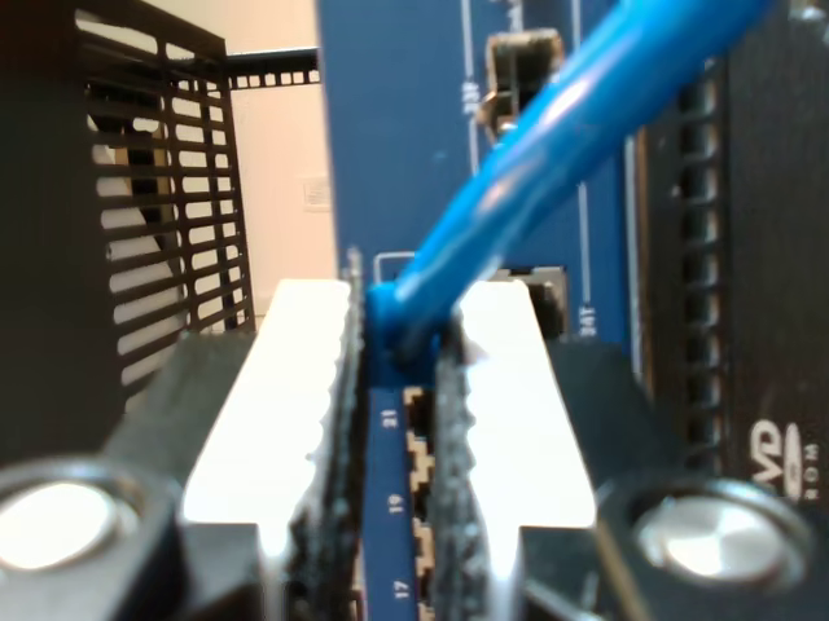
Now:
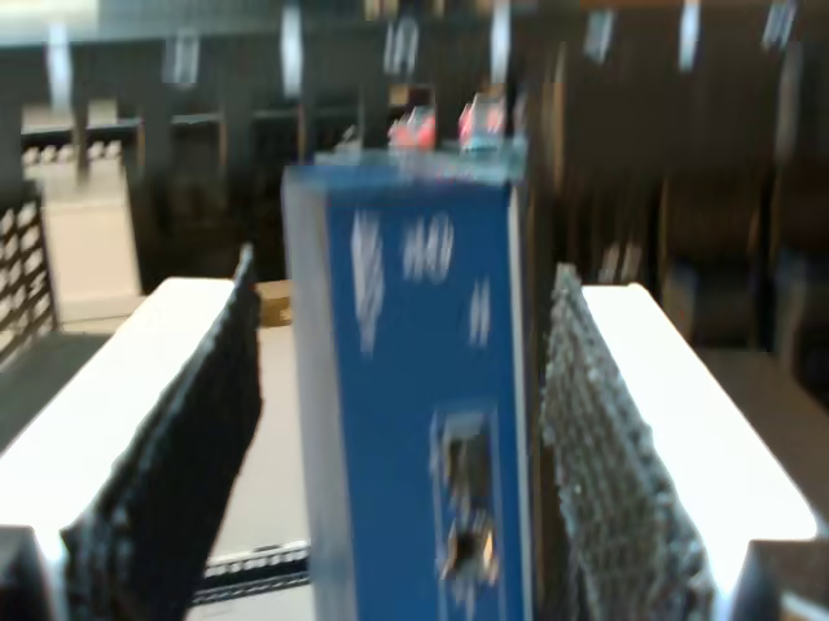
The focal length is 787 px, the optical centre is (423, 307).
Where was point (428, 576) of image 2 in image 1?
[448, 147]
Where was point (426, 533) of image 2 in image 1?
[446, 66]
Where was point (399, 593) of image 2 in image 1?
[398, 170]
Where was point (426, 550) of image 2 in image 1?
[446, 98]
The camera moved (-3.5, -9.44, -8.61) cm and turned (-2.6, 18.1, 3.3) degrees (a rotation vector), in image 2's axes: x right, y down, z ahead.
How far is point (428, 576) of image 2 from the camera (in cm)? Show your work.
In image 1: (448, 147)
Lens distortion: small
Without the rotation = (448, 147) rotated by (2.6, -18.1, -3.3) degrees = (181, 108)
Shift in y = 108 - 576 = -468 px
Pixels from centre = 108 - 307 = -199 px
Depth = (focal length * move down - pixels from centre * move ahead) / shift = (787 * (-9.44) - (-199) * (-8.61)) / (-468) = (-7429.28 - 1713.39) / (-468) = -9142.67 / (-468) = 19.5 cm
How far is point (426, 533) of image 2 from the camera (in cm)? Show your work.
In image 1: (446, 66)
Lens distortion: small
Without the rotation = (446, 66) rotated by (2.6, -18.1, -3.3) degrees = (173, 21)
Shift in y = 21 - 533 = -512 px
Pixels from centre = 21 - 307 = -286 px
Depth = (focal length * move down - pixels from centre * move ahead) / shift = (787 * (-9.44) - (-286) * (-8.61)) / (-512) = (-7429.28 - 2462.46) / (-512) = -9891.74 / (-512) = 19.3 cm
